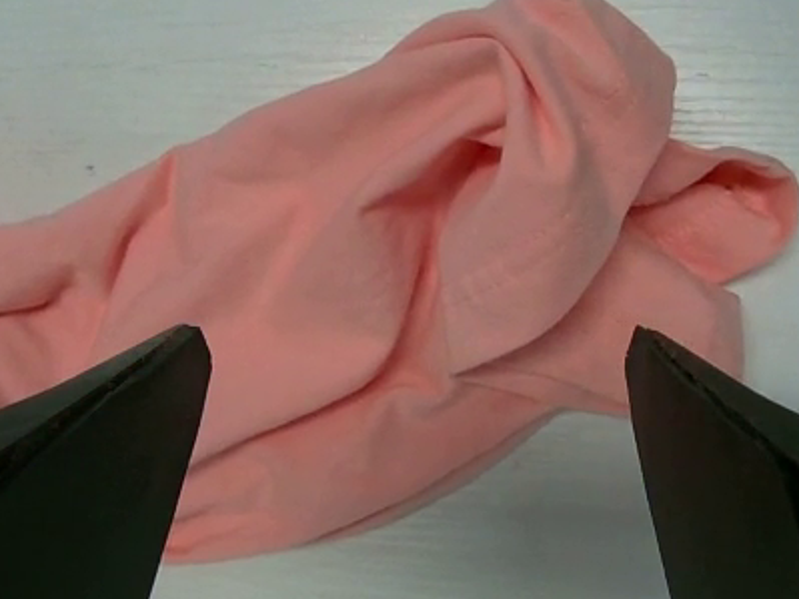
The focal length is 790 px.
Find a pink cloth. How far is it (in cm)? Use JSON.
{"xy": [419, 251], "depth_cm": 24.3}
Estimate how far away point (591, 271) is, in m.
0.207
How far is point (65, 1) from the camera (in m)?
0.311
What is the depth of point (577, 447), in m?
0.270
